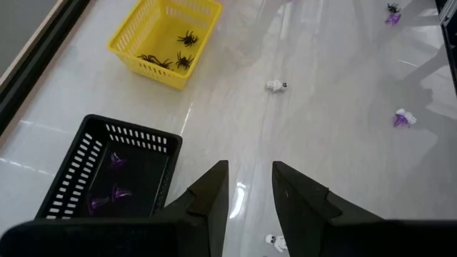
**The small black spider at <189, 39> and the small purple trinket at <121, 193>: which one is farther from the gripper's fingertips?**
small black spider

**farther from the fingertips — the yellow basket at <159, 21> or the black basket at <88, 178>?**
yellow basket

